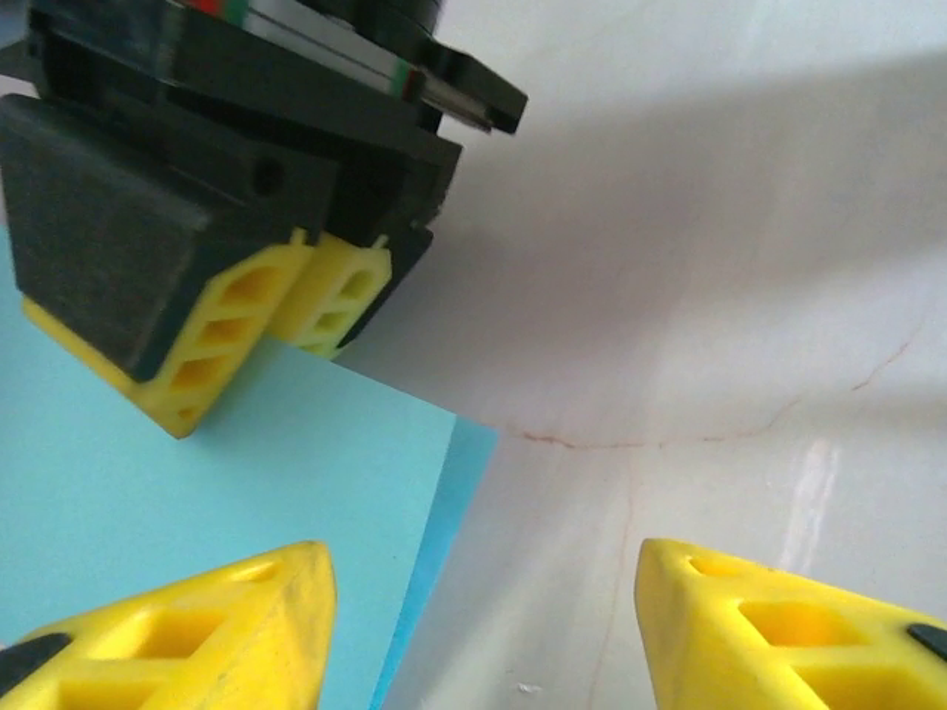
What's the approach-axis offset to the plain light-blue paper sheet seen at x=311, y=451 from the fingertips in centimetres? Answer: 3.7
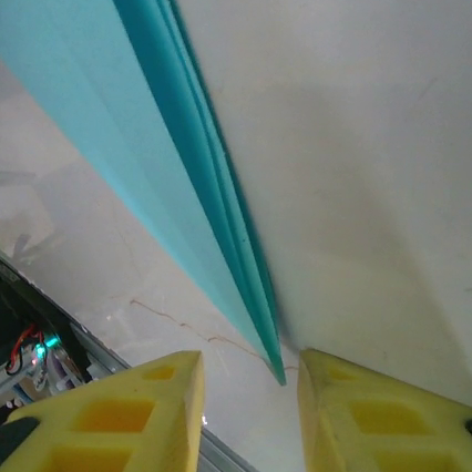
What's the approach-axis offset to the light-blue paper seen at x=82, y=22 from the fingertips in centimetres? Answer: 2.2
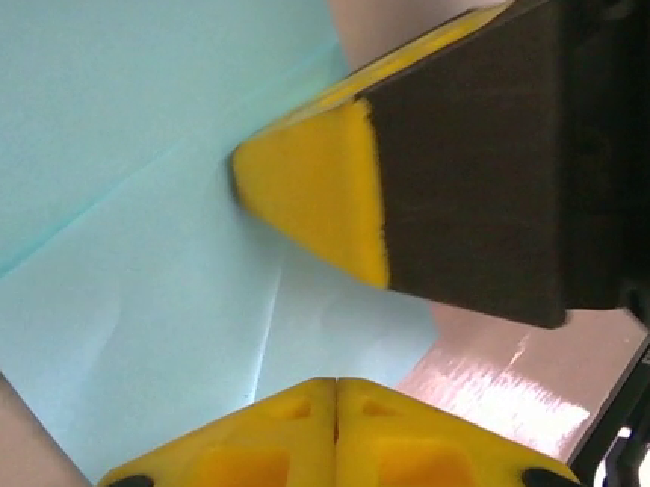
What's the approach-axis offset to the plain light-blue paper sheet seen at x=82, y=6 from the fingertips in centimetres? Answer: 3.7
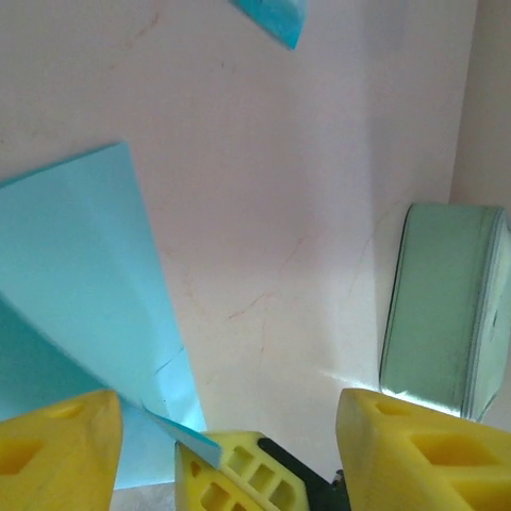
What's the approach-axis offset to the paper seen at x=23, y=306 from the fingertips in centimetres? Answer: 5.3
